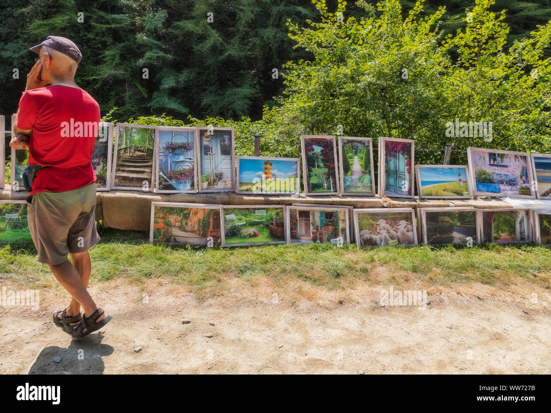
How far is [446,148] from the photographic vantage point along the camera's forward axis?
564cm

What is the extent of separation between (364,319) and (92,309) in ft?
6.85

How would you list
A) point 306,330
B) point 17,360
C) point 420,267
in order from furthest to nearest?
1. point 420,267
2. point 306,330
3. point 17,360

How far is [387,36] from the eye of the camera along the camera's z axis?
6.35 meters

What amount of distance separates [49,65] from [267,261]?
2.68 m

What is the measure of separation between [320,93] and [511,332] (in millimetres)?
4512

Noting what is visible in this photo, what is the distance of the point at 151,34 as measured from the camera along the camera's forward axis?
1519 cm

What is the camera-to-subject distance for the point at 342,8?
6893 millimetres

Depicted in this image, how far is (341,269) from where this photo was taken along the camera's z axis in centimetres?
390

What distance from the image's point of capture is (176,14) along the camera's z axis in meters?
16.4

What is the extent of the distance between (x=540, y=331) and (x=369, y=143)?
10.3ft

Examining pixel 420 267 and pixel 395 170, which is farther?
pixel 395 170

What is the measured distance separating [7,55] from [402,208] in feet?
53.1

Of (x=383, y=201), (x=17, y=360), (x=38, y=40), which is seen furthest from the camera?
(x=38, y=40)

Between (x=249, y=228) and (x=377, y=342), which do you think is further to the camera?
(x=249, y=228)

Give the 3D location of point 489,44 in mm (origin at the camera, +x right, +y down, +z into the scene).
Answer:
(3571, -2696, 5962)

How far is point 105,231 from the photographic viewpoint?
182 inches

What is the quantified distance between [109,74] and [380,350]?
1506cm

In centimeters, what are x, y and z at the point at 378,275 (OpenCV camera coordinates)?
(111, 75, 387)

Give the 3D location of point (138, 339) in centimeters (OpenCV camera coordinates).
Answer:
(-98, 96, 257)

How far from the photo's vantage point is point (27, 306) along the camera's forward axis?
294cm

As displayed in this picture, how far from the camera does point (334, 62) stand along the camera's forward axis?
669cm
